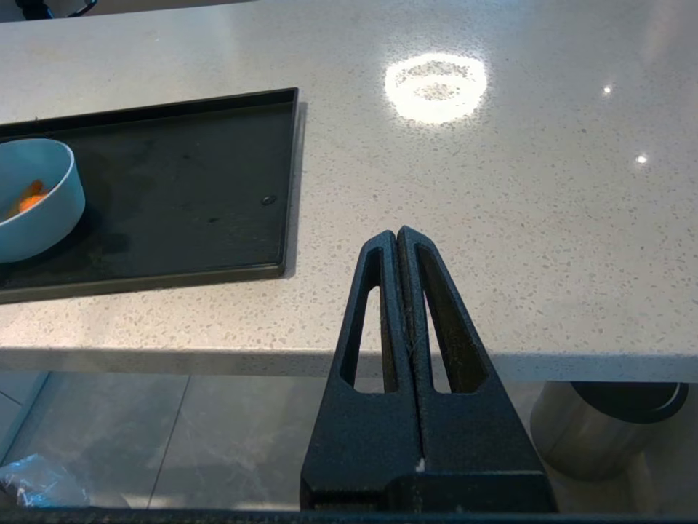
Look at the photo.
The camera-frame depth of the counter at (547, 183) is 37.5 cm.
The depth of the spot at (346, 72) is 51.9 cm.
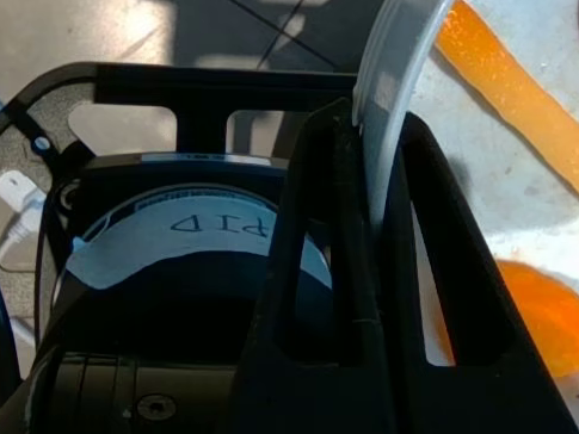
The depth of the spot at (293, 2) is 69.3 cm.
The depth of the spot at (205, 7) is 68.6 cm.
